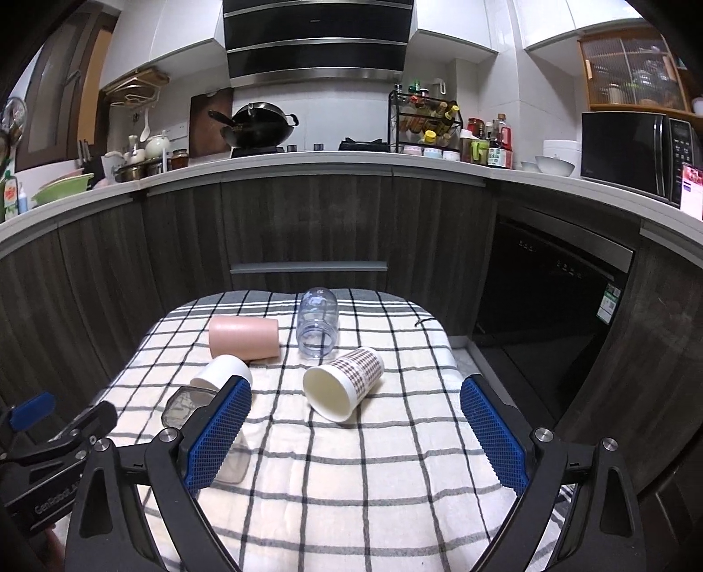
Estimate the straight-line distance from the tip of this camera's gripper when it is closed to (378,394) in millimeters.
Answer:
236

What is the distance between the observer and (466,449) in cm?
25.9

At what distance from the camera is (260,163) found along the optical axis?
0.752 meters

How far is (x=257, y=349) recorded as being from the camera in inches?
14.80

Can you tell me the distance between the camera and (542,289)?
2.137ft

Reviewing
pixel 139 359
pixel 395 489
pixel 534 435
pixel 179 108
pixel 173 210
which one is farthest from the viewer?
pixel 179 108

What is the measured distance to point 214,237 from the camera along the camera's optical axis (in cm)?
87.2

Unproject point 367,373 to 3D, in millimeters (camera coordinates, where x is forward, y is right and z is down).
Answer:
(319, 13, 85)

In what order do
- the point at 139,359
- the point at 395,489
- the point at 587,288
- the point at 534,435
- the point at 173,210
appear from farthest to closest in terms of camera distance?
the point at 173,210 > the point at 587,288 > the point at 139,359 > the point at 395,489 > the point at 534,435

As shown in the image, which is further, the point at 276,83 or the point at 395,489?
the point at 276,83

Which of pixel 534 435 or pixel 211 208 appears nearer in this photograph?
pixel 534 435

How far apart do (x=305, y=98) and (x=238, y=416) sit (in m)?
1.515

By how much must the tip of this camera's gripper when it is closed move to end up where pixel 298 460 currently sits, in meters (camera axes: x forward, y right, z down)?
(0.122, -0.062, 0.132)

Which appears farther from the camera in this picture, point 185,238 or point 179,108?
point 179,108

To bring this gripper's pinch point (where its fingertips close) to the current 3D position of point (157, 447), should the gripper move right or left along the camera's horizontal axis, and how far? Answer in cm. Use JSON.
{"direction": "left", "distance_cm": 6.1}

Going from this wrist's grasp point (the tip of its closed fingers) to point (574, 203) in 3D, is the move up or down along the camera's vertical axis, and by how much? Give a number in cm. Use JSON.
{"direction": "up", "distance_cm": 28.5}

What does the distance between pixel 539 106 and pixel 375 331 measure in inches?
46.79

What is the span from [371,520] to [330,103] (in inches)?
61.29

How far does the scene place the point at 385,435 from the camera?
286mm

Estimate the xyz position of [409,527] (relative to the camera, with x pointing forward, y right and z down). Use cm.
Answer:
(18.1, 4.9, 20.6)

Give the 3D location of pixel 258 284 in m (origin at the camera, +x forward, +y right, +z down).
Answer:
(0.969, -0.367, -0.068)

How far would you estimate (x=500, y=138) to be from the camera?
814 millimetres

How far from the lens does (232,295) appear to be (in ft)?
1.972

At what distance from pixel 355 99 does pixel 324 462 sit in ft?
4.931

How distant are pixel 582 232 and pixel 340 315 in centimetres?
61.4

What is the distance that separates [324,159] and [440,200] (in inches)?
16.60

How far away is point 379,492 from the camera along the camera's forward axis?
22.0cm
